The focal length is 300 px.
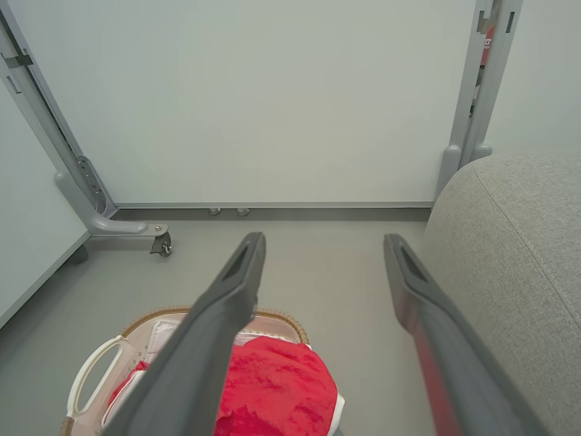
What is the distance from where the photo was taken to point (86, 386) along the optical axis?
56.6cm

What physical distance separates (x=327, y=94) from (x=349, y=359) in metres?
0.540

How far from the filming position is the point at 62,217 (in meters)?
0.741

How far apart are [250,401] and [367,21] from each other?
0.660 metres

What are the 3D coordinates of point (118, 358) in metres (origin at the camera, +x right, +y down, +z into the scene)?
(-0.252, 0.207, 0.450)

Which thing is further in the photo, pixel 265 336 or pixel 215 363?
pixel 265 336

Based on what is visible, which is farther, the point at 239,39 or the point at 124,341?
the point at 239,39

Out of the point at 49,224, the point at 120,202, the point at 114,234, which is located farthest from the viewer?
the point at 120,202

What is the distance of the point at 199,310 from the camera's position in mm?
78

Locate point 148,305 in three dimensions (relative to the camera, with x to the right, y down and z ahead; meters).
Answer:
(-0.322, 0.200, 0.699)

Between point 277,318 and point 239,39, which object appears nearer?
point 277,318

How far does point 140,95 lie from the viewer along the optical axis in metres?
0.711

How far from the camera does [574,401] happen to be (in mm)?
187

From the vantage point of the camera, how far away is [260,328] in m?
0.481

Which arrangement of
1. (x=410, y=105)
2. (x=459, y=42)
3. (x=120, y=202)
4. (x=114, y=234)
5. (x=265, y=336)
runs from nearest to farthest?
(x=265, y=336), (x=459, y=42), (x=410, y=105), (x=114, y=234), (x=120, y=202)

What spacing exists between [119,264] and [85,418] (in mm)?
493

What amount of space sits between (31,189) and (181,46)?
0.450 metres

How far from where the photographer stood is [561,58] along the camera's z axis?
20.50 inches

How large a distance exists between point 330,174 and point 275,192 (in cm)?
16.0

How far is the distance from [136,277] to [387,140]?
70.8 cm

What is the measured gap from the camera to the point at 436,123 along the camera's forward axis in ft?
2.092

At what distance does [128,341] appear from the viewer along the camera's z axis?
0.466 m

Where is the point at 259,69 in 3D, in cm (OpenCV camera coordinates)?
(-6.6, -31.5, 63.5)
